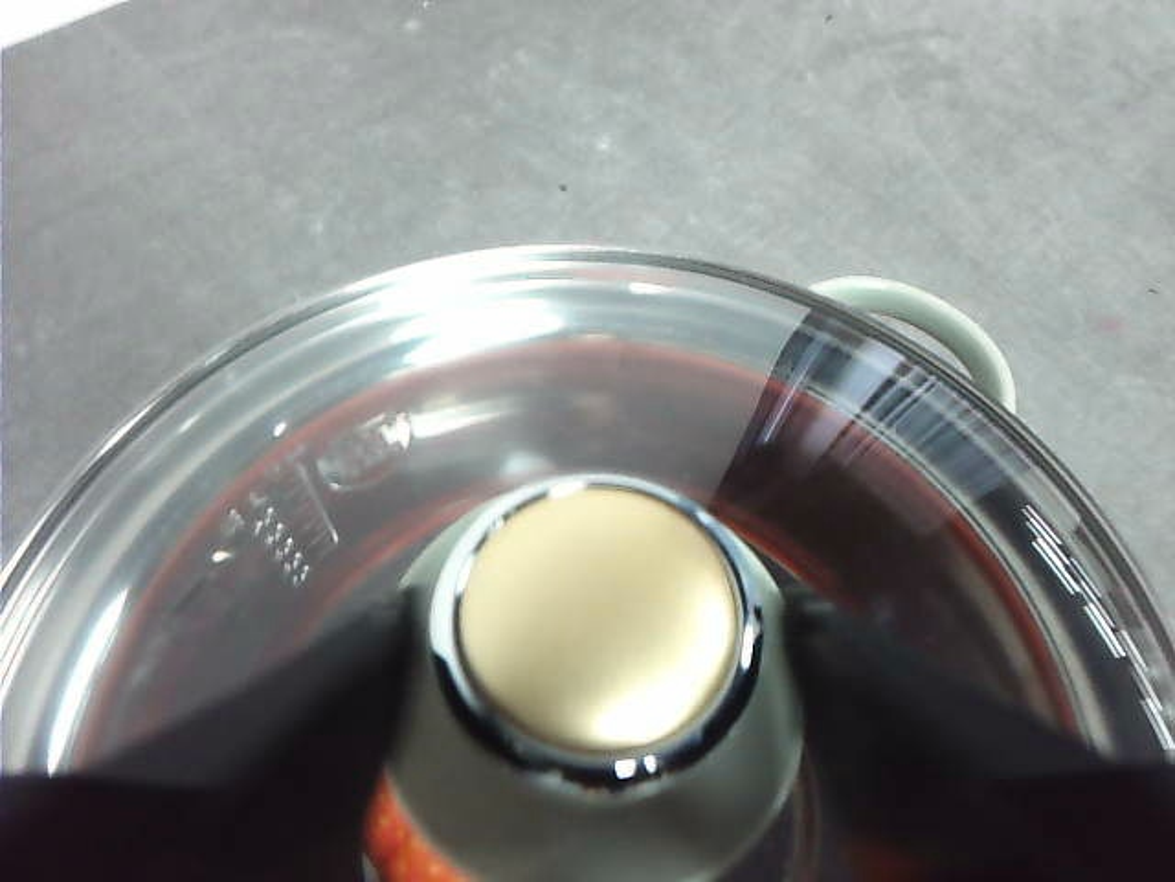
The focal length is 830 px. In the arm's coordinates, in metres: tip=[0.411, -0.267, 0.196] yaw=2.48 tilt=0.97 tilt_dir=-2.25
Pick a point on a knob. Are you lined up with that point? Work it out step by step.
Knob: at (599, 629)
Going straight down, the gripper lands at: (600, 610)
Error right in the image ≈ 0.000 m
Error up in the image ≈ -0.008 m
Image right, in the arm's axes = (cos(yaw), sin(yaw)) = (cos(2.48), sin(2.48)) = (-0.789, 0.614)
Image up, in the arm's axes = (-sin(yaw), cos(yaw)) = (-0.614, -0.789)
Move = error right × image right + error up × image up = 0.000 × (-0.789, 0.614) + (-0.008) × (-0.614, -0.789) = (0.005, 0.006) m
Goal = tip + move = (0.411, -0.267) + (0.005, 0.006) = (0.416, -0.261) m
Distance to move = √(0.005² + 0.006²) = 0.008 m
Lined up (within 0.02 m)? 0.008 < 0.02, so yes
